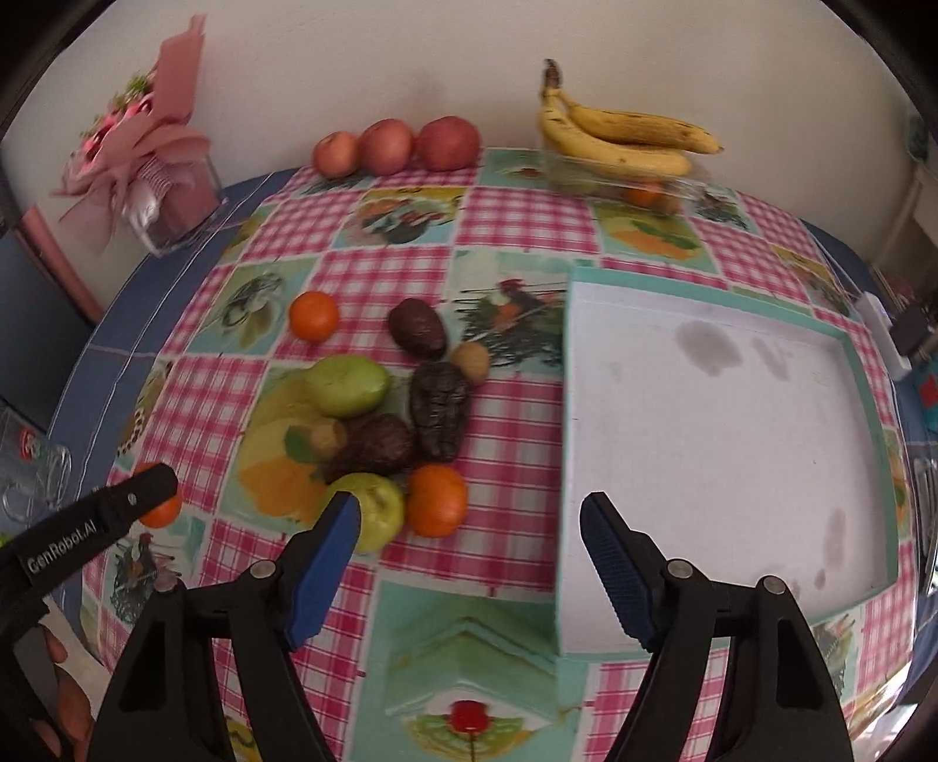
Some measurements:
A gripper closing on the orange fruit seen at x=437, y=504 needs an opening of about 2.8 cm.
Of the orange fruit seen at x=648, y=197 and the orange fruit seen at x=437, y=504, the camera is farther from the orange fruit seen at x=648, y=197.
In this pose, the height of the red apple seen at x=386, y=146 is 6.0 cm.
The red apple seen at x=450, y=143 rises 5.6 cm from the tabletop.
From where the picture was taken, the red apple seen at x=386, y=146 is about 33.8 cm away.
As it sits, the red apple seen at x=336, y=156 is 5.1 cm tall.
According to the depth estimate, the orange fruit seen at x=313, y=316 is 22.5 cm from the camera.
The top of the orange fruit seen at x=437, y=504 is 2.9 cm above the tabletop.
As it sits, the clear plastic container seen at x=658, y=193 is 5.2 cm tall.
